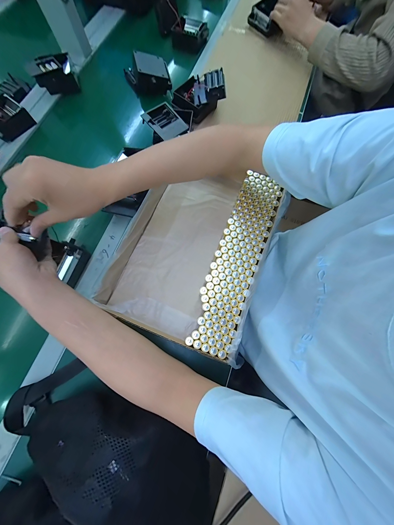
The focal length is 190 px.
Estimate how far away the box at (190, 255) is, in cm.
38.9
